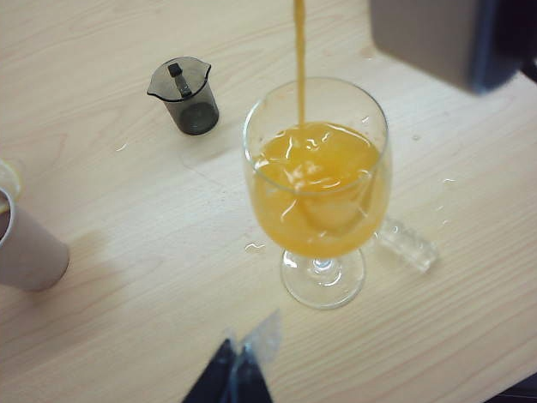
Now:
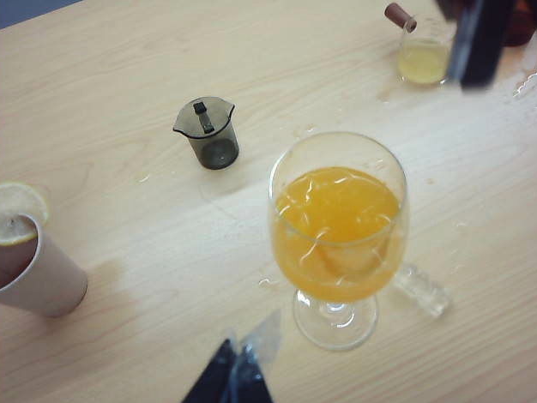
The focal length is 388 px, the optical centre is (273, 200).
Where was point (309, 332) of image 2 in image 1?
[297, 293]
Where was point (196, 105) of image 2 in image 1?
[170, 67]
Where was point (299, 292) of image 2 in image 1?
[286, 254]
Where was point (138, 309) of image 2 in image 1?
[123, 280]
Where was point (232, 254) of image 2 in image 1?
[217, 220]
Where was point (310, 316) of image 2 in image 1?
[298, 277]
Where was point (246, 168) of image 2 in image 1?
[227, 133]
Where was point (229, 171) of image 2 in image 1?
[210, 136]
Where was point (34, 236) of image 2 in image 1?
[7, 209]
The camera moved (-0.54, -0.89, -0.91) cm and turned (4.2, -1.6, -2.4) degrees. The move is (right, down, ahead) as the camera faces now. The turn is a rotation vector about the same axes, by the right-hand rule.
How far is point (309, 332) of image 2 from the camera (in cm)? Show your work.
Match in image 1: (297, 293)
Lens distortion: small
Without the rotation = (297, 293) rotated by (-4.2, 1.6, 2.4) degrees = (304, 325)
Shift in y = 325 − 332 = -7 px, too small to triangulate
Depth by eye ≈ 34.6 cm
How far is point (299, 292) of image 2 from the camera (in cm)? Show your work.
Match in image 1: (286, 254)
Lens distortion: small
Without the rotation = (286, 254) rotated by (-4.2, 1.6, 2.4) degrees = (294, 284)
Shift in y = 284 − 292 = -8 px, too small to triangulate
Depth by eye ≈ 36.6 cm
